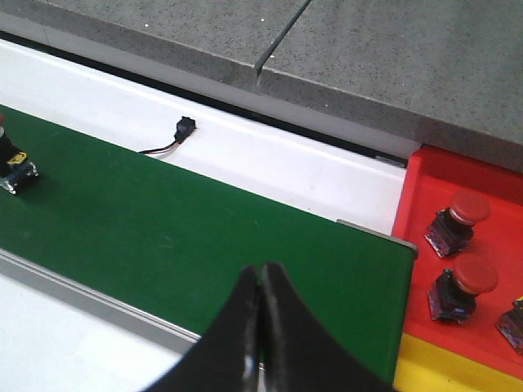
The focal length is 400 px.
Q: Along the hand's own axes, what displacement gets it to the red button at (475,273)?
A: Right by 18.0cm, down by 12.0cm, forward by 20.2cm.
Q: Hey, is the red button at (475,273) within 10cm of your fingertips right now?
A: No.
